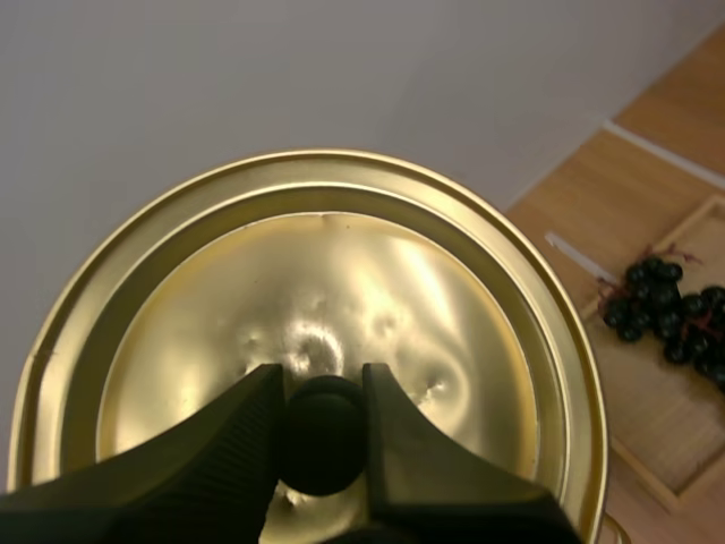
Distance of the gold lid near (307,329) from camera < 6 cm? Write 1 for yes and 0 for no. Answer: 0
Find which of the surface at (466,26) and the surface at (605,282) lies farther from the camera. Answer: The surface at (605,282), it's more distant.
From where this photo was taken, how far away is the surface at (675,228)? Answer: That's 45.9 cm.
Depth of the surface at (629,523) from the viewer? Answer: The surface at (629,523) sits about 36.1 cm away.
